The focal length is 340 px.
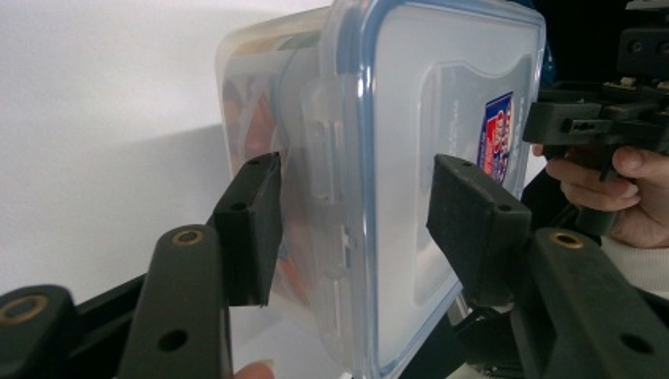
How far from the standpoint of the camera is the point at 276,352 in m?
0.152

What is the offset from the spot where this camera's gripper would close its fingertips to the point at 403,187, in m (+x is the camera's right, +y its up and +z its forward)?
(0.019, -0.004, 0.010)

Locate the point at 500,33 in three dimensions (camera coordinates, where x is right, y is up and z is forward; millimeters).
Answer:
(84, 78, 171)

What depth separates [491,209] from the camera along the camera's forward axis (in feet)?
0.248

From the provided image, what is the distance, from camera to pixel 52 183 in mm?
115

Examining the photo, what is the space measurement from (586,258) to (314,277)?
0.259ft

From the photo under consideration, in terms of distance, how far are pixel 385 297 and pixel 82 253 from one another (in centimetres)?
10.6

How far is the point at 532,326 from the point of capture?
6.8cm

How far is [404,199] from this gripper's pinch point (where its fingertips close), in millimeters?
26

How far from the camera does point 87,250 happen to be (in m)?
0.116

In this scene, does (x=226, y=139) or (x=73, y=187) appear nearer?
(x=73, y=187)

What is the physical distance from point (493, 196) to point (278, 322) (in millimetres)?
116

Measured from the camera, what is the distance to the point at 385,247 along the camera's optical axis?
115mm

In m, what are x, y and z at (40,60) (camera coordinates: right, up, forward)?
(-0.106, 0.046, 0.122)

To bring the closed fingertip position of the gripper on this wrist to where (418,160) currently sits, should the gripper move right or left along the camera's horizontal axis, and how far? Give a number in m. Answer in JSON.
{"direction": "right", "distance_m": 0.027}

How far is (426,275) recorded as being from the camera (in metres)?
0.158

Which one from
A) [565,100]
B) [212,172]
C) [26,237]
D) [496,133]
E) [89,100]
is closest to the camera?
[26,237]

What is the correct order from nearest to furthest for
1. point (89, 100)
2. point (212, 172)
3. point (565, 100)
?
point (89, 100)
point (212, 172)
point (565, 100)

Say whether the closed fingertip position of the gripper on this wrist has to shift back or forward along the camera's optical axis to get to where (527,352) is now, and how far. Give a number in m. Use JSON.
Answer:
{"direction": "back", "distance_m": 0.040}

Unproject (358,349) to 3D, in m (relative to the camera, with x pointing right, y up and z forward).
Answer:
(0.008, -0.053, 0.114)

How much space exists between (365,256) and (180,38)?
5.50 inches

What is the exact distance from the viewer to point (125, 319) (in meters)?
0.066

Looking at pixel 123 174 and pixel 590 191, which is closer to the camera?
pixel 123 174

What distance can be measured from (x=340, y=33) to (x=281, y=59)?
0.027 metres

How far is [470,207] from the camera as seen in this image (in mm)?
84

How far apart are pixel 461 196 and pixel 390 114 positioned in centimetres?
3.2

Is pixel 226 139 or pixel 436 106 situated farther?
pixel 226 139
